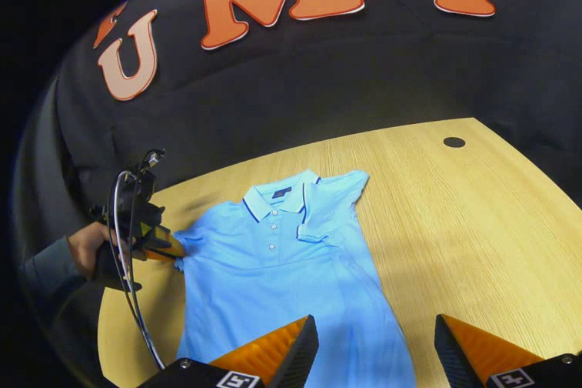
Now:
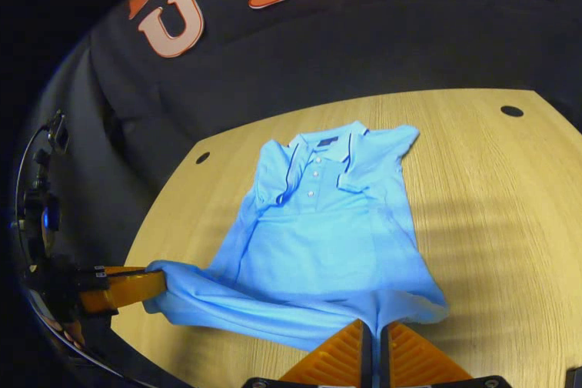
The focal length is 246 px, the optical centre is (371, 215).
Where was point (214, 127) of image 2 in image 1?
[167, 179]
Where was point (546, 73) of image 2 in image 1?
[484, 98]
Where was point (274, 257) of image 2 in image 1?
[246, 310]
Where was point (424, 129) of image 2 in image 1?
[373, 172]
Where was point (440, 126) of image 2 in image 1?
[387, 166]
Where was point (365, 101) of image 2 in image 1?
[314, 147]
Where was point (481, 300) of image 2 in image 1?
hidden
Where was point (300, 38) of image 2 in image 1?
[247, 86]
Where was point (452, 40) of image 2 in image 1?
[392, 79]
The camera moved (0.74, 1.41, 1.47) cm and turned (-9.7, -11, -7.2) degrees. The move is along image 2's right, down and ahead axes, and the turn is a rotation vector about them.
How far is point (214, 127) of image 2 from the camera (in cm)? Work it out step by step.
In image 1: (167, 179)
Lens distortion: too large to triangulate
Depth by eye ≈ 63.3 cm
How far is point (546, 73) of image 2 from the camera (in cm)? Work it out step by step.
In image 1: (484, 98)
Lens distortion: too large to triangulate
Depth by eye ≈ 39.2 cm
